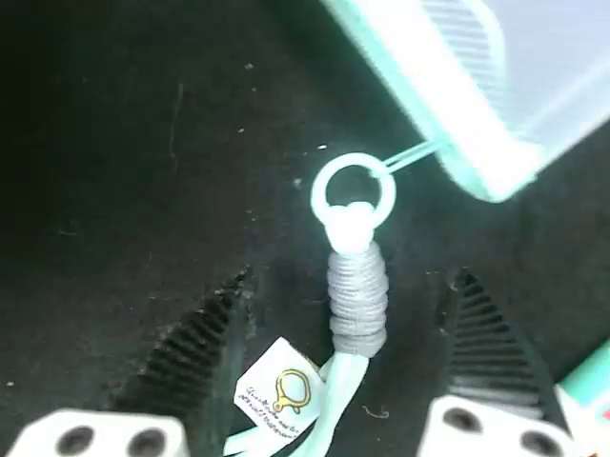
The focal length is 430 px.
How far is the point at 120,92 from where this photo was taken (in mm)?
118

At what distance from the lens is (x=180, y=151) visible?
0.404 feet

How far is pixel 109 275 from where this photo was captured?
0.135 meters

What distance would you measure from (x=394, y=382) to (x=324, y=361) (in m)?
0.026

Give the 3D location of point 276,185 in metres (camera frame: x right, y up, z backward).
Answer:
(-0.007, 0.011, -0.127)

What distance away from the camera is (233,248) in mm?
133

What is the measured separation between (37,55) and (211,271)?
7.5cm

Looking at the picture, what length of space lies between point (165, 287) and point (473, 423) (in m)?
0.095

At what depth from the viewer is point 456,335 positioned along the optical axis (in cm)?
9.9

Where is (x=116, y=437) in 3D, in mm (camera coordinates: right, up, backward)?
(-30, -35, -70)

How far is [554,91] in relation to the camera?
11.8cm

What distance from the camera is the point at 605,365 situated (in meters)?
0.136

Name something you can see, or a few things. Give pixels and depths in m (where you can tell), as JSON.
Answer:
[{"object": "small tag", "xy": [277, 390], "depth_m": 0.146}, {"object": "pale ring", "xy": [354, 190]}, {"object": "cord", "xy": [357, 295]}]

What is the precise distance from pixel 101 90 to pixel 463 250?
0.115 metres

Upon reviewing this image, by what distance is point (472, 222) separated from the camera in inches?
5.24
